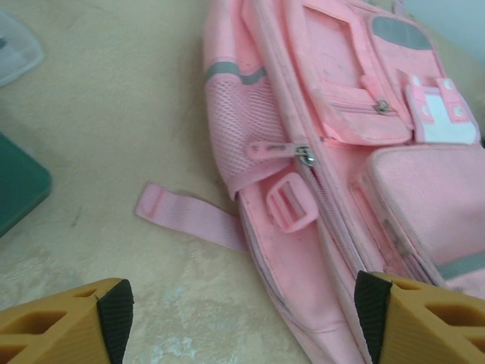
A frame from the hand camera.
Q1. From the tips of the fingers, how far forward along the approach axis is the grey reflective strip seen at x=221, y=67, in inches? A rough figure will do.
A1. Around 6 in.

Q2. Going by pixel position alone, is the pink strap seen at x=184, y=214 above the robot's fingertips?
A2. Yep.

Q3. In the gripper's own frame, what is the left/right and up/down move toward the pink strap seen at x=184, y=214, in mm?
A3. 42 mm to the left, 45 mm down.

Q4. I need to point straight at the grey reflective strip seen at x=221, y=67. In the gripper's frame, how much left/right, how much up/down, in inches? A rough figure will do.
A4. 1 in to the left, 2 in up.

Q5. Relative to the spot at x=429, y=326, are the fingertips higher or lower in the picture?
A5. Higher.

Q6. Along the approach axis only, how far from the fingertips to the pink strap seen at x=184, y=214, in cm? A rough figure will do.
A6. Around 11 cm.

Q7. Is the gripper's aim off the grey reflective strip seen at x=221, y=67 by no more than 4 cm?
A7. Nope.

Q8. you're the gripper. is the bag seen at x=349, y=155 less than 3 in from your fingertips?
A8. Nope.

